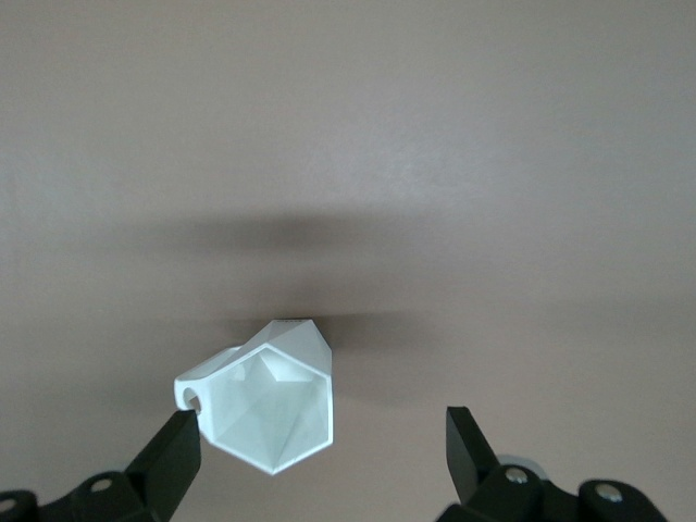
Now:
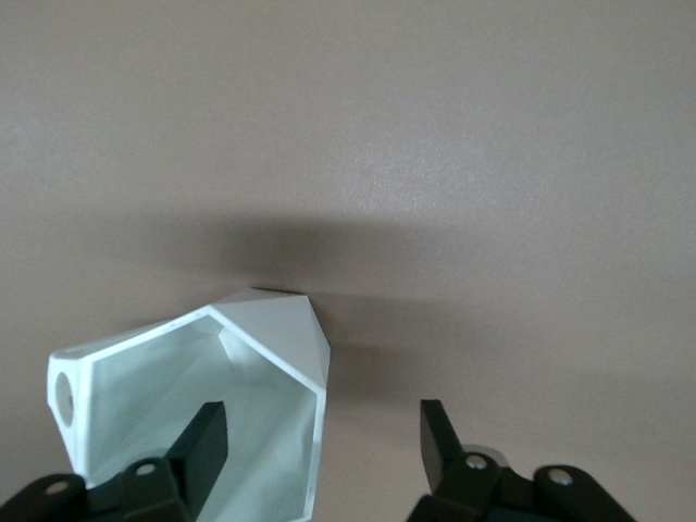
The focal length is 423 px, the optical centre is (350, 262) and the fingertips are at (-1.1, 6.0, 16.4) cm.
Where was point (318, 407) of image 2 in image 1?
[328, 386]
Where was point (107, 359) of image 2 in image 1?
[215, 378]
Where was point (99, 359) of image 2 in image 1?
[211, 378]
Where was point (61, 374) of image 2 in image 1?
[188, 388]
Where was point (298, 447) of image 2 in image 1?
[318, 411]
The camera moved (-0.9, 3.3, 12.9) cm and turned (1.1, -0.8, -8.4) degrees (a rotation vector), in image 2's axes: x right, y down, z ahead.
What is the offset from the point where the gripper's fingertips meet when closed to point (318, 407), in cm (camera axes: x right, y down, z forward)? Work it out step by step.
Same point in image 1: (328, 386)
Lens distortion: small, but the shift is too small to rely on once the turn is undone
Depth: about 13.4 cm
Right of the camera = (x - centre x) * depth / focal length = (318 - 350) * 13.4 / 423 = -1.0 cm
Down from the camera = (y - centre y) * depth / focal length = (407 - 262) * 13.4 / 423 = 4.6 cm
Offset = (right, down, depth) - fingertips = (-1.0, 4.6, 13.4) - (-1.1, 6.0, 16.4) = (0.1, -1.4, -3.0) cm
Is that point where the fingertips would close? maybe
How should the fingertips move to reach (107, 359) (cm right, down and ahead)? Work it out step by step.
Same point in image 1: (215, 378)
Lens distortion: small
Corrected for the turn = (215, 378) rotated by (-1.1, 0.8, 8.4) degrees = (205, 366)
Shift in x = 205 - 107 = 98 px
Pixels from centre = 205 - 350 = -145 px
Depth = (focal length * move right - pixels from centre * move ahead) / shift = (423 * (-0.9) - (-145) * 12.9) / 98 = (-380.7 - (-1870.5)) / 98 = 1489.8 / 98 = 15.2 cm
Right of the camera: about -8.9 cm
Down from the camera: about 3.5 cm
Offset = (right, down, depth) - fingertips = (-8.9, 3.5, 15.2) - (-1.1, 6.0, 16.4) = (-7.8, -2.5, -1.2) cm
Is that point where the fingertips would close? no
